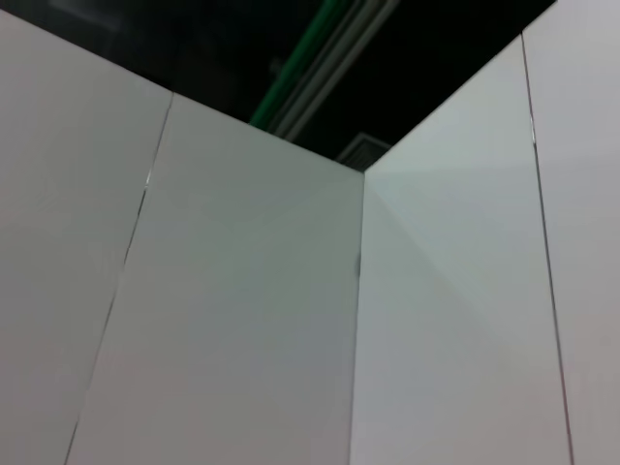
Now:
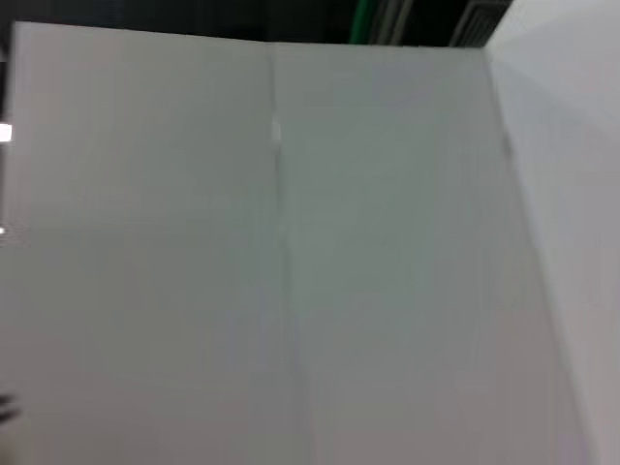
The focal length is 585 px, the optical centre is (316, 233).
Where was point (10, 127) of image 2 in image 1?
out of view
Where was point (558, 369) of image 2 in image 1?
out of view
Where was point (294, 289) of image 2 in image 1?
[113, 338]
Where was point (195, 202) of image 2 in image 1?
[37, 216]
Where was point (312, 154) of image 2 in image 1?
[180, 210]
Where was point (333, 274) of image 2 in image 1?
[160, 335]
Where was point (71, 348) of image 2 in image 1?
out of view
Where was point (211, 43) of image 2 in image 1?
[116, 70]
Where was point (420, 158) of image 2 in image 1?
[282, 249]
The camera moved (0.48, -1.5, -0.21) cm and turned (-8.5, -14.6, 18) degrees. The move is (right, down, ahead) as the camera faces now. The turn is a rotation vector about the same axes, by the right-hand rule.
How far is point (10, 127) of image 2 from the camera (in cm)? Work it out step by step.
In image 1: out of view, so can't triangulate
Depth: about 80.2 cm
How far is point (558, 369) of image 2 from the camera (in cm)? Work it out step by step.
In image 1: out of view, so can't triangulate
Depth: about 85.4 cm
